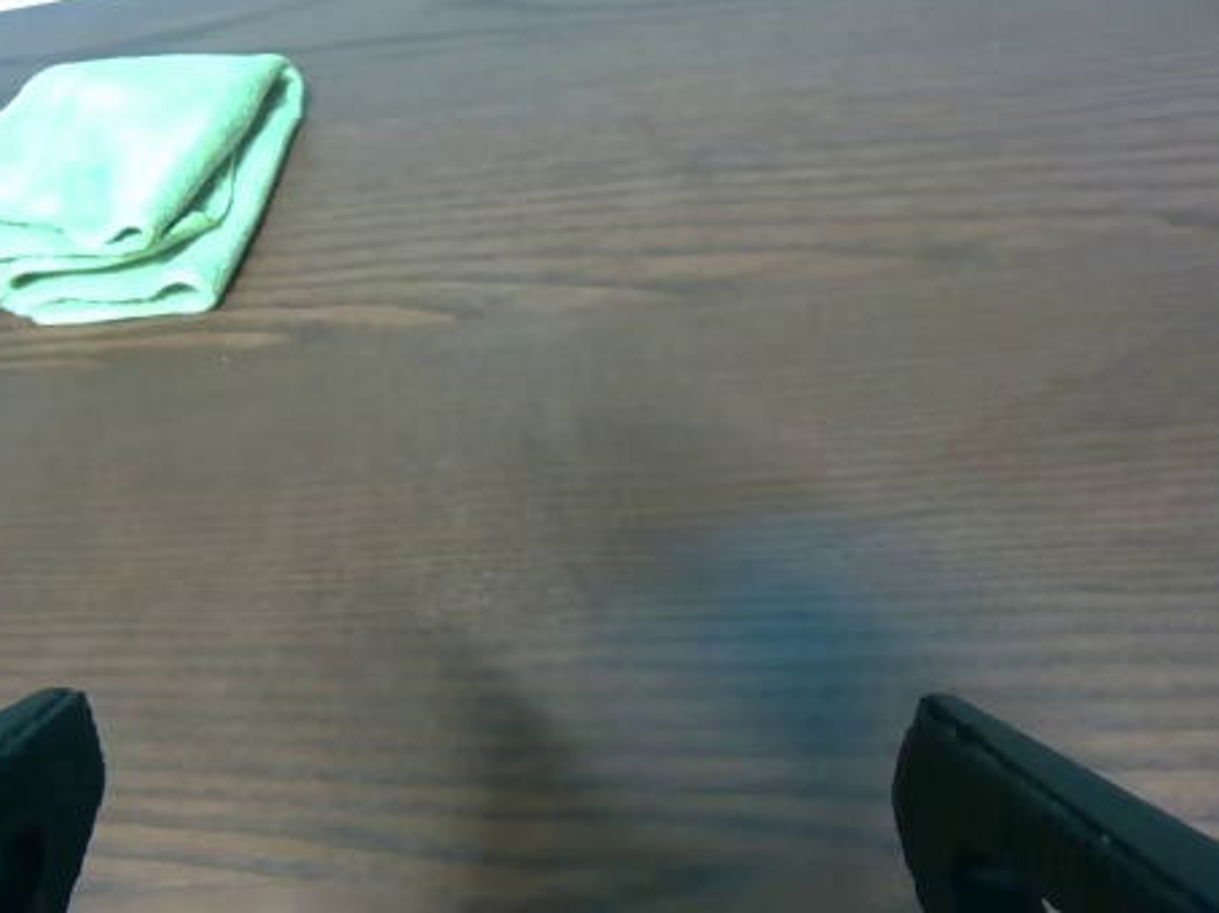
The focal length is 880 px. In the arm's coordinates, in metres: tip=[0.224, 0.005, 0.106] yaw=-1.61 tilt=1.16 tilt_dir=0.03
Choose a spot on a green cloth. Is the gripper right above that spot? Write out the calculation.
Green cloth: pixel (103, 186)
Spot straight below the gripper: below the image
Error right in the image ≈ -0.174 m
Error up in the image ≈ 0.267 m
Image right, in the arm's axes = (cos(yaw), sin(yaw)) = (cos(-1.61), sin(-1.61)) = (-0.039, -0.999)
Image up, in the arm's axes = (-sin(yaw), cos(yaw)) = (0.999, -0.039)
Move = error right * image right + error up * image up = -0.174 * (-0.039, -0.999) + 0.267 * (0.999, -0.039) = (0.274, 0.163) m
Goal = tip + move = (0.224, 0.005) + (0.274, 0.163) = (0.498, 0.168) m
Distance to move = sqrt(0.274^2 + 0.163^2) = 0.319 m
Lined up (within 0.02 m)? 0.319 >= 0.02, so no
